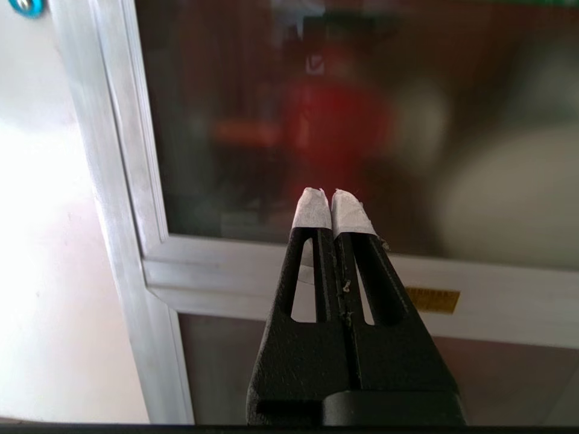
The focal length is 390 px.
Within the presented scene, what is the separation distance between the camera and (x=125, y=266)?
1.498ft

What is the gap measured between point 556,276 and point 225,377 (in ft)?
1.406

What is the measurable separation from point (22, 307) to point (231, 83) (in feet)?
2.549

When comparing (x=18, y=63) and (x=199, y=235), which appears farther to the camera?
(x=18, y=63)

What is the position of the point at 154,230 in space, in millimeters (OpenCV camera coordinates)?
(-146, 15, 428)

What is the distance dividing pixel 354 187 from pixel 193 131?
0.535ft

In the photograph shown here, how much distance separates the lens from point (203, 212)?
41.4cm

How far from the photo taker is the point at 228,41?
328 millimetres

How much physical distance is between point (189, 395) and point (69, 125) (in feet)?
1.470

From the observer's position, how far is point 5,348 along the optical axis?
91.1cm

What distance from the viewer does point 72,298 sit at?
804 millimetres

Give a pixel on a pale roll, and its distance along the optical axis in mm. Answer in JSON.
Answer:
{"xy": [541, 193], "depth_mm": 370}

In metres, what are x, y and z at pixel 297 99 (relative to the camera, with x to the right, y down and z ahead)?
(0.007, -0.105, 0.349)

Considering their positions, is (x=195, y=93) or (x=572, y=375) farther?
(x=572, y=375)

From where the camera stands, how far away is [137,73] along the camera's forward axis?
34.2 cm

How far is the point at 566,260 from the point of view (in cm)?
39.9

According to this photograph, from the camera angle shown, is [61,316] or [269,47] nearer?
[269,47]

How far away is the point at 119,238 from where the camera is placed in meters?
0.436
